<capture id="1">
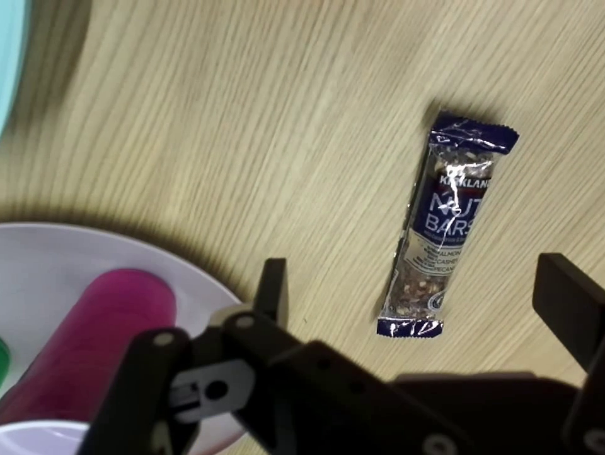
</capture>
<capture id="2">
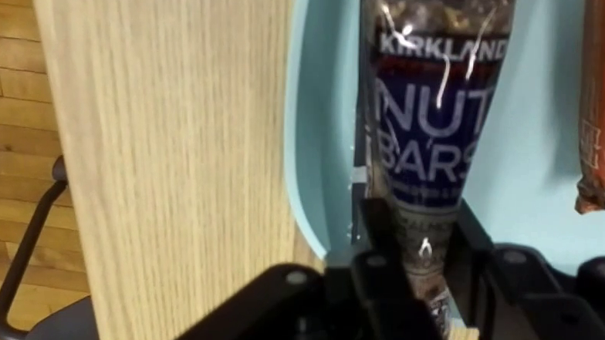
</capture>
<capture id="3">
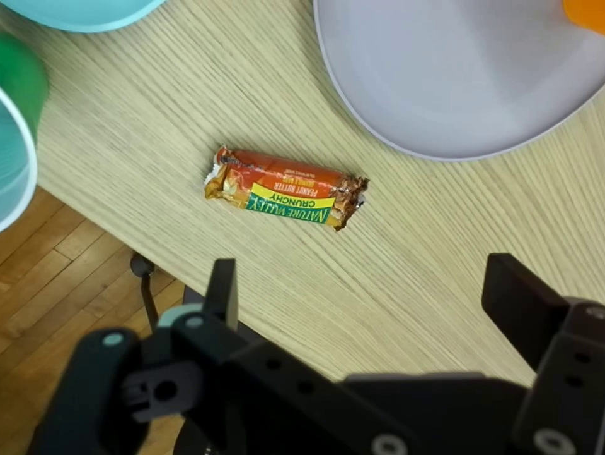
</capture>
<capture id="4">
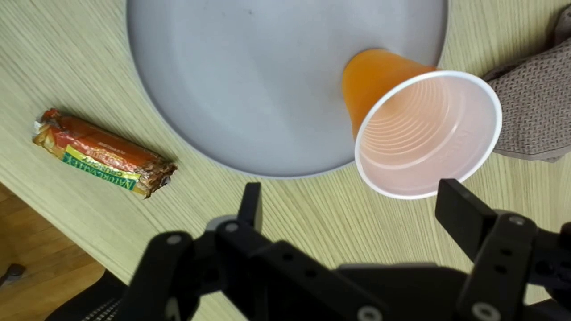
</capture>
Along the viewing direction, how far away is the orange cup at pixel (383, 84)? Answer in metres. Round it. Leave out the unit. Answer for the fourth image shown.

0.20

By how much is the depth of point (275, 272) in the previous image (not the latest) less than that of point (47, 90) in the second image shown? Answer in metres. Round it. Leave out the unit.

0.65

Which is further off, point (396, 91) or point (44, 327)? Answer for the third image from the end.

point (44, 327)

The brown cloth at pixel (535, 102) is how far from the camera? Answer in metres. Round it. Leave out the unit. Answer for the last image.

0.31

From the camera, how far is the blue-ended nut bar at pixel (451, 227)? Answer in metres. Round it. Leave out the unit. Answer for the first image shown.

0.26

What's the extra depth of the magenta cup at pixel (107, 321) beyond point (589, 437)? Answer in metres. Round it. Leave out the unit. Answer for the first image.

0.18

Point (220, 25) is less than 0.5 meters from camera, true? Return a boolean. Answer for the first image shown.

True

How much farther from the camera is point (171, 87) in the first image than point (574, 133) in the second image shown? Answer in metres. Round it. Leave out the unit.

0.04

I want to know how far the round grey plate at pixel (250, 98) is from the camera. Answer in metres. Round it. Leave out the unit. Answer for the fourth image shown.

0.31

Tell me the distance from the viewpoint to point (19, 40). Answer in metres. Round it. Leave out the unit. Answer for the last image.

0.27

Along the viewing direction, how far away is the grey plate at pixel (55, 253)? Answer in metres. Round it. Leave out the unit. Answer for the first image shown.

0.29

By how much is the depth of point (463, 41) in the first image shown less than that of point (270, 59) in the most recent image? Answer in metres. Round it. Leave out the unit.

0.06

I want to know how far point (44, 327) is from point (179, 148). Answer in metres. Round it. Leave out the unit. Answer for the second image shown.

0.61

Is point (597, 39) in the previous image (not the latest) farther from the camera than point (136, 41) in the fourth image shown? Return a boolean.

True

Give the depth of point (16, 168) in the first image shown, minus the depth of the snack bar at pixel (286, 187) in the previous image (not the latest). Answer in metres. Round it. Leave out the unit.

-0.08

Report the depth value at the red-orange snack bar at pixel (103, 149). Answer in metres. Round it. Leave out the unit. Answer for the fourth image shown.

0.30

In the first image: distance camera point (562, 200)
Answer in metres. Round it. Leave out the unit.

0.28

